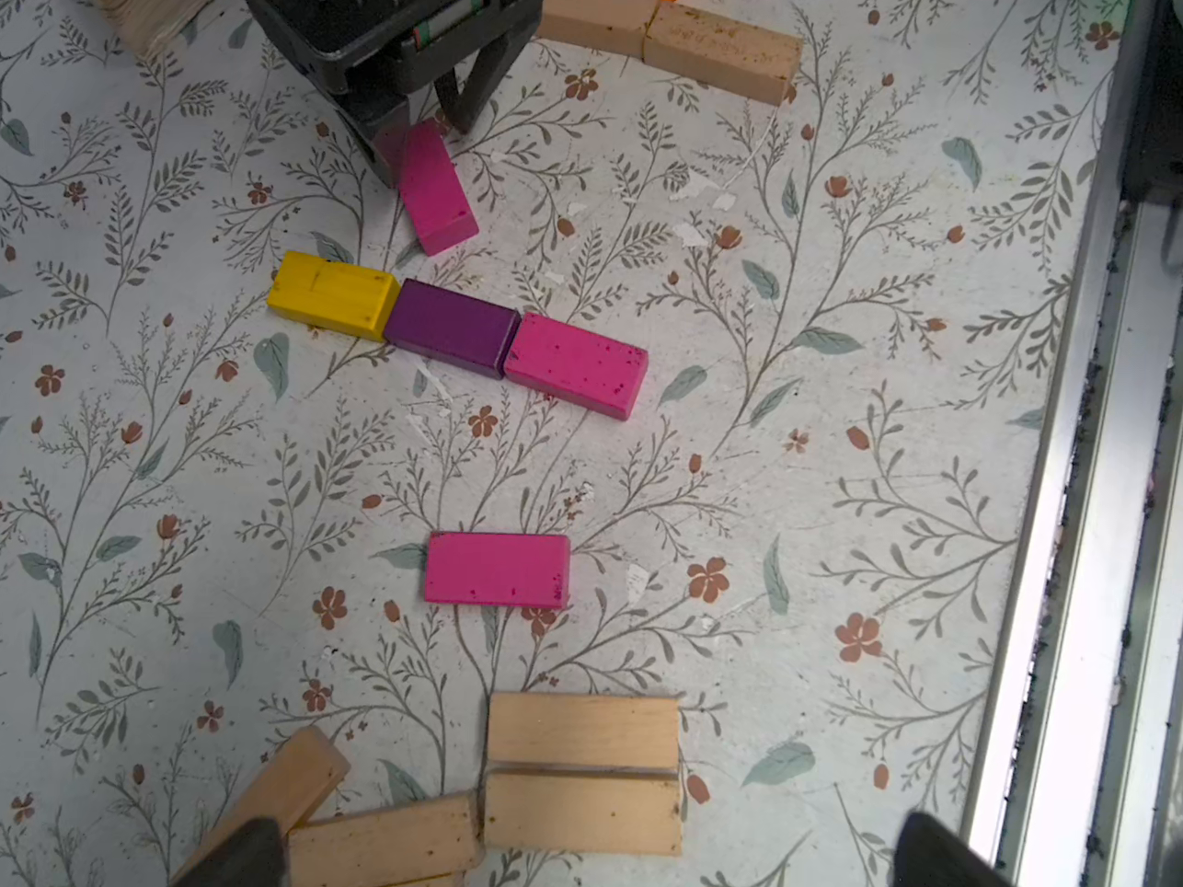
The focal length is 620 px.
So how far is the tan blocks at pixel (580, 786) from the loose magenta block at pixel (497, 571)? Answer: approx. 85 millimetres
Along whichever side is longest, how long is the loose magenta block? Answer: approx. 62 millimetres
